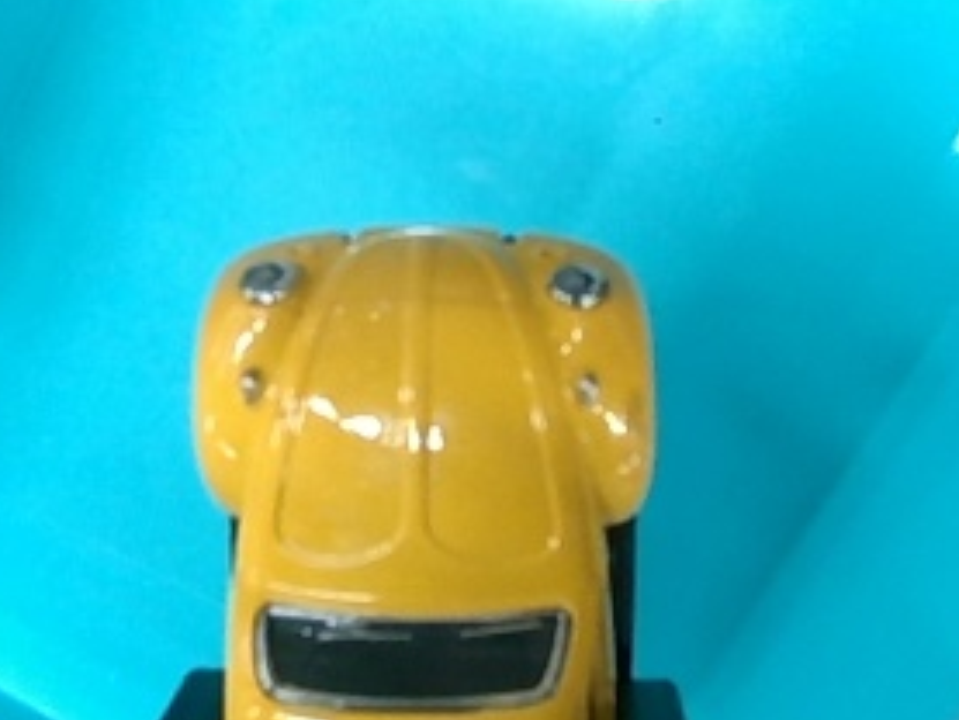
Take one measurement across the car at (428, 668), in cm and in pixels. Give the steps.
Physical span ~ 3.9 cm
Edges: (226, 668), (621, 668)
Span in the image = 621 - 226 = 395 px
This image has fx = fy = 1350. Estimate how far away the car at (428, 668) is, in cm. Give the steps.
Distance from the camera = focal length * physical span / span in the image = 1350 * 3.9 / 395 = 13.3 cm
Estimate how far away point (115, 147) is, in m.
0.32
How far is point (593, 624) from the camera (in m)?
0.13
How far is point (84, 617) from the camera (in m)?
0.35
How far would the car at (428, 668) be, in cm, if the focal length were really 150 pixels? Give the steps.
Distance from the camera = focal length * physical span / span in the image = 150 * 3.9 / 395 = 1.5 cm
